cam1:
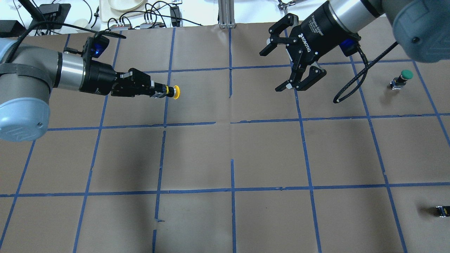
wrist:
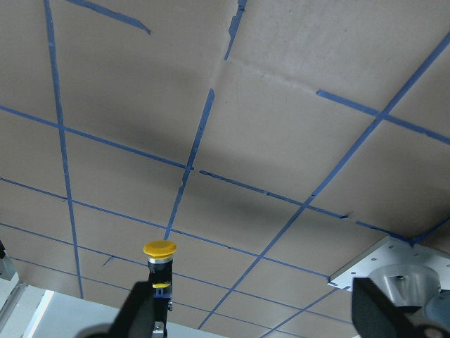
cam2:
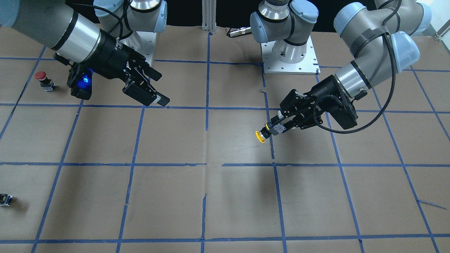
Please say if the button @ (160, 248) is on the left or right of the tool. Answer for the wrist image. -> left
